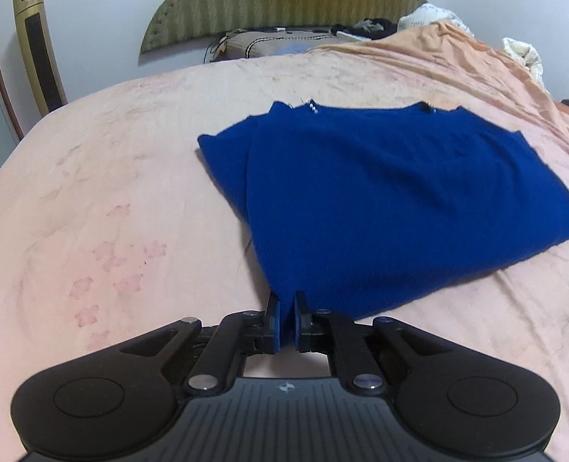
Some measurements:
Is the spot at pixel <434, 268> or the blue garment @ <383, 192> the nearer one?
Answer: It's the spot at pixel <434, 268>.
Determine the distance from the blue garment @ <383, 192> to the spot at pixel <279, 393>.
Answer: They're about 190 millimeters apart.
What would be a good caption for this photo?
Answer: A black gripper pinches the edge of a blue cloth lying on a pale, flower-patterned sheet.
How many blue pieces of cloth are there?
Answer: One
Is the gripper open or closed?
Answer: Closed
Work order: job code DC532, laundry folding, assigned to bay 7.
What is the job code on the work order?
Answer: The job code on the work order is DC532.
